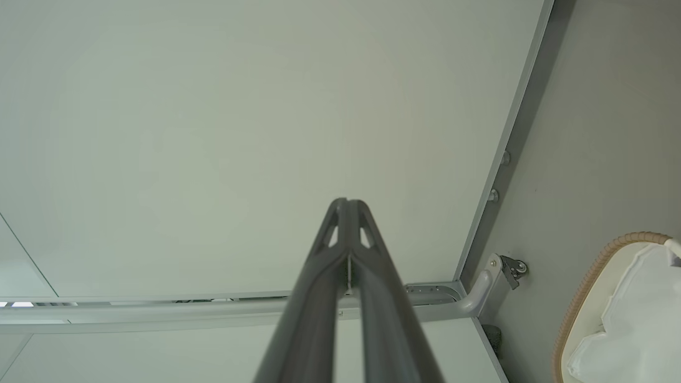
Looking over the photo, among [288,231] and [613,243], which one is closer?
[613,243]

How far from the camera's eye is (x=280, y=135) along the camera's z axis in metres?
0.629

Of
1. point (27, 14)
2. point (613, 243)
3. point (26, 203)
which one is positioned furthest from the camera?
point (26, 203)

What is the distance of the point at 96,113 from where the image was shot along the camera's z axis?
556mm

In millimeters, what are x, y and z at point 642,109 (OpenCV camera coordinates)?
(454, -123, 440)

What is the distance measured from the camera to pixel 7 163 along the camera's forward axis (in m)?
0.582

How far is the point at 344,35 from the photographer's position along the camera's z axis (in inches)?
21.18

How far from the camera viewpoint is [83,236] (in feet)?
2.297

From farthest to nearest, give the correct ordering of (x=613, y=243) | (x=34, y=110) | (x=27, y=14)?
(x=34, y=110) → (x=27, y=14) → (x=613, y=243)

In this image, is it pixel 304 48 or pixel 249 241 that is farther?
pixel 249 241

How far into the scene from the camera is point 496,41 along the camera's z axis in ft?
1.838

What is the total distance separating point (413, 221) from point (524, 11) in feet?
1.640

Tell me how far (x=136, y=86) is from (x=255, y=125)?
0.222 m

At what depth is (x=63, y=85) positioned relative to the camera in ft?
1.710

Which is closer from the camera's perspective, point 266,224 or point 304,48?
point 304,48

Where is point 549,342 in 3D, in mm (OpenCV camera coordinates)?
(446, 322, 649)

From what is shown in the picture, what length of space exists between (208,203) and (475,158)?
2.034 feet

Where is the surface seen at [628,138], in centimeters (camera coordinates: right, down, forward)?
(45.1, -8.3, 46.3)

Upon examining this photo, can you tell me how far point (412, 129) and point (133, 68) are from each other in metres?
0.543

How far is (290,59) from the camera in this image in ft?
1.816

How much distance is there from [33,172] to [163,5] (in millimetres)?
449

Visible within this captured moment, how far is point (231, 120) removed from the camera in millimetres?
600

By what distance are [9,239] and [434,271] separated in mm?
1073
